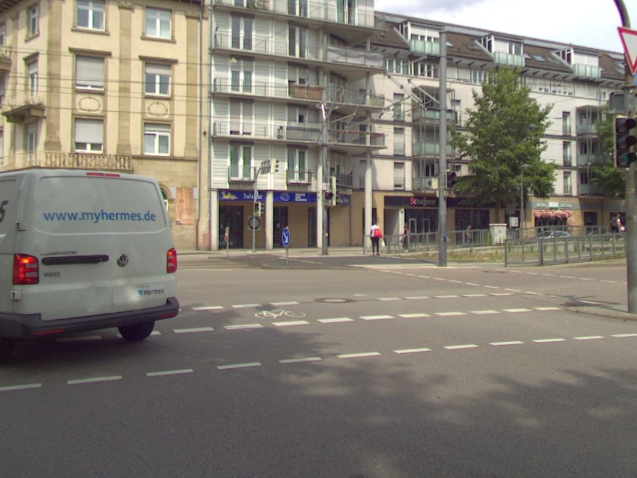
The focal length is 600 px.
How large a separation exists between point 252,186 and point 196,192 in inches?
148

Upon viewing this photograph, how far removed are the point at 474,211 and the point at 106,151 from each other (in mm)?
30392

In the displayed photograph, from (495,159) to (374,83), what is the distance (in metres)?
11.1

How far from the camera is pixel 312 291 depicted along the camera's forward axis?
1390cm

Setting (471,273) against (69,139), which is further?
(69,139)

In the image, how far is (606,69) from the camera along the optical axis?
60.7 meters

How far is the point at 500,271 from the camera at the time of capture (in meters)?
20.9

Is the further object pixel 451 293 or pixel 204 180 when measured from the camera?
pixel 204 180

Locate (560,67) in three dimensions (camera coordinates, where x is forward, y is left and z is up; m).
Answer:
(56.95, -23.54, 16.15)

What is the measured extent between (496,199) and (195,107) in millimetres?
22821

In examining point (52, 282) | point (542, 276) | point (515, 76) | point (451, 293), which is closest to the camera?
point (52, 282)

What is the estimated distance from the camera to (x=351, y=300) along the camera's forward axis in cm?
1231

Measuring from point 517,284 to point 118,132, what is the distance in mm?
26898

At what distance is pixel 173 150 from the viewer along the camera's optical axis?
36925 mm

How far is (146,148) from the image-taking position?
3685cm

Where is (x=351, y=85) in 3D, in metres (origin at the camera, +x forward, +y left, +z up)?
(45.25, -2.54, 11.39)

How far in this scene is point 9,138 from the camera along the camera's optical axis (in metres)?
37.7

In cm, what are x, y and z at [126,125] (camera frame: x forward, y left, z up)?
(3576, 1153, 664)

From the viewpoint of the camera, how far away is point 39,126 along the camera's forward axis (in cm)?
3501

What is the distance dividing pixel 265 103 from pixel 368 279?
2366cm

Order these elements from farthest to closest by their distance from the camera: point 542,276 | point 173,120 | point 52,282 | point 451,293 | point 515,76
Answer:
point 515,76 → point 173,120 → point 542,276 → point 451,293 → point 52,282

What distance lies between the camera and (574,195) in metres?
55.9

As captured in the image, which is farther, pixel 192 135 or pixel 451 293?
pixel 192 135
